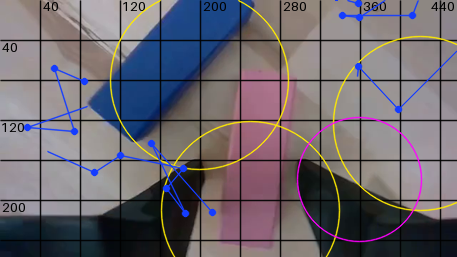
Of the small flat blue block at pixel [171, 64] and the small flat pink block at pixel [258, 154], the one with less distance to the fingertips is the small flat pink block.
